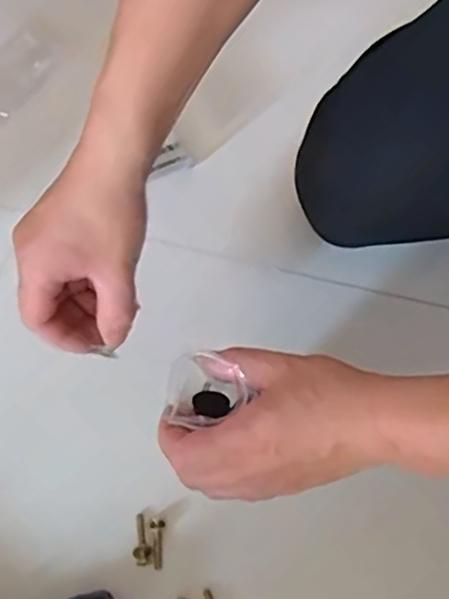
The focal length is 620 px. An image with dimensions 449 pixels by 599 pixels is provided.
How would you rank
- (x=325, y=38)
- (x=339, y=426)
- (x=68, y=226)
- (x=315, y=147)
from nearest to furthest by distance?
(x=339, y=426)
(x=68, y=226)
(x=315, y=147)
(x=325, y=38)

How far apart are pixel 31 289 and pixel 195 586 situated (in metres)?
0.24

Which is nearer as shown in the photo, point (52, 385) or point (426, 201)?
point (426, 201)

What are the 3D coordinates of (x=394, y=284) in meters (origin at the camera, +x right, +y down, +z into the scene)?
(0.150, -0.013, 0.555)

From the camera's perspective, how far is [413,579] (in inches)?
17.45

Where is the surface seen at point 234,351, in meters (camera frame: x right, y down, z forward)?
(0.006, 0.033, 0.391)

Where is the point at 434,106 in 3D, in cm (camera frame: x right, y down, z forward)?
(14.6, -13.4, 44.3)

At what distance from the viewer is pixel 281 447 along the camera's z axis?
0.34 m

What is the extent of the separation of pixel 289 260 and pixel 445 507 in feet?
0.80

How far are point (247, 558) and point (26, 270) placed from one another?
260 mm

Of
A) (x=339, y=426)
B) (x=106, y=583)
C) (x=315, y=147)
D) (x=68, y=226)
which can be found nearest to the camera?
(x=339, y=426)

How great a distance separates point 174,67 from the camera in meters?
0.38

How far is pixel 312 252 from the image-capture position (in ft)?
1.88

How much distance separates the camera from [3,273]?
566 millimetres

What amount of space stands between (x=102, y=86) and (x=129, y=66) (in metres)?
0.02

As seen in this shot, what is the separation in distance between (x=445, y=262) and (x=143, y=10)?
33.8 centimetres

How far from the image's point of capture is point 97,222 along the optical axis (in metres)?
0.39

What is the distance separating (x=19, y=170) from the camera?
0.63 m

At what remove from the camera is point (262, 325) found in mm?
549

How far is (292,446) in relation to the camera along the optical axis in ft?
1.11

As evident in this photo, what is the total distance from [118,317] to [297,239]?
0.23 m

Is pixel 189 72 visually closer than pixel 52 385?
Yes

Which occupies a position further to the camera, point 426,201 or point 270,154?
point 270,154
